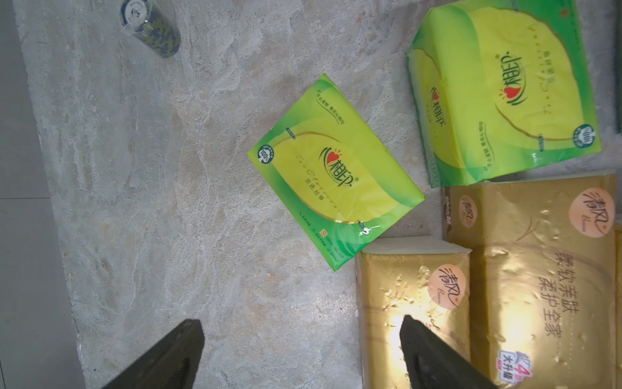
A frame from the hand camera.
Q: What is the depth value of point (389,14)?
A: 22.7 centimetres
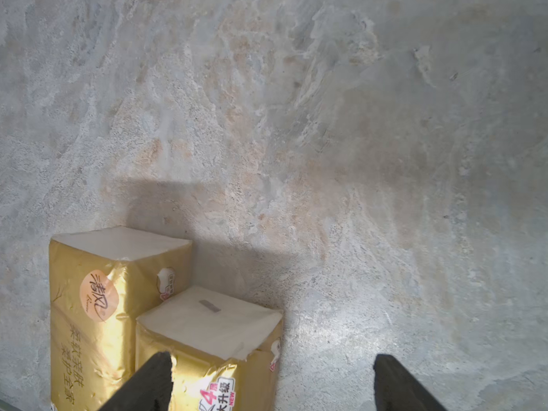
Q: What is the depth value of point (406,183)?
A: 17.2 centimetres
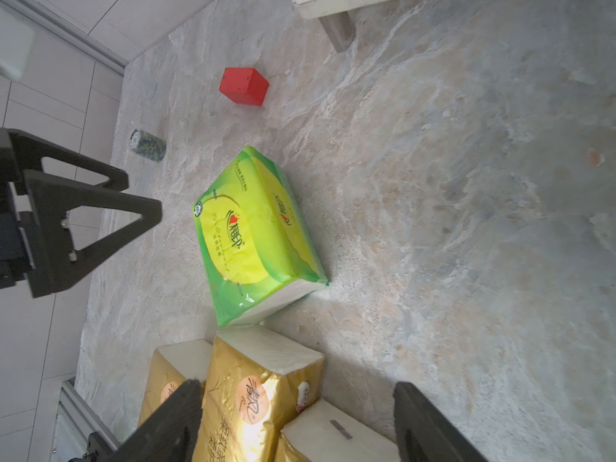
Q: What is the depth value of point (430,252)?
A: 21.0 centimetres
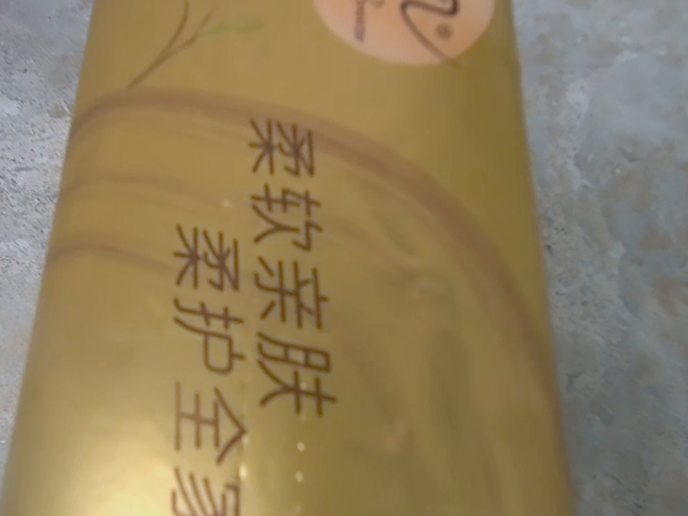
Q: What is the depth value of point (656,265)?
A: 14.6 centimetres
